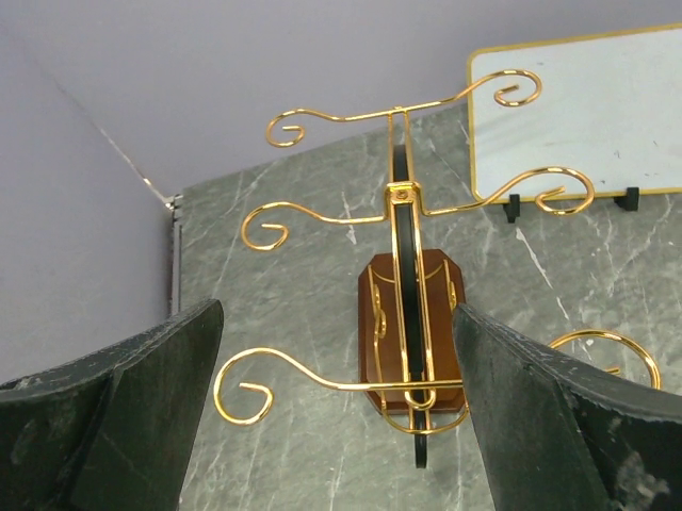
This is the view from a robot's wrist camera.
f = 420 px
what depth is the point at (87, 61) at
Reply in plain English.
Answer: The point at (87, 61) has a depth from the camera of 53.9 cm.
What depth would a depth sensor at the camera report for the point at (456, 490)? Reply in plain English.
Answer: Looking through the camera, the point at (456, 490) is about 43.3 cm away.
Which one is more in the foreground, the point at (220, 424) or the point at (213, 115)? Reply in plain English.
Answer: Of the point at (220, 424) and the point at (213, 115), nearest the camera position is the point at (220, 424).
